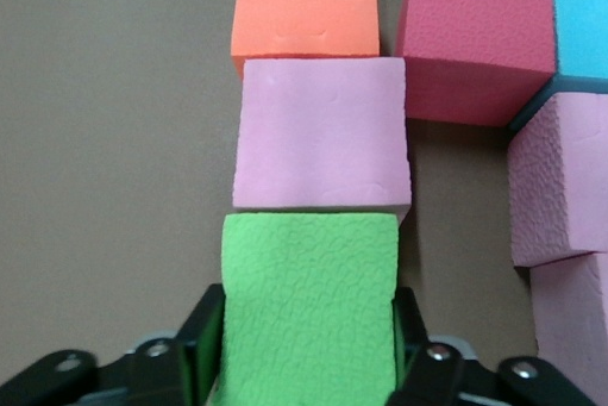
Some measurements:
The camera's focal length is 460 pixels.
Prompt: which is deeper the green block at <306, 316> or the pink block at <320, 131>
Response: The pink block lies farther out.

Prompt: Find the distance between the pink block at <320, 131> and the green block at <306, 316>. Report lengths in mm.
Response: I get 64 mm.

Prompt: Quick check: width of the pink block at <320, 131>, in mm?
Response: Around 61 mm across.

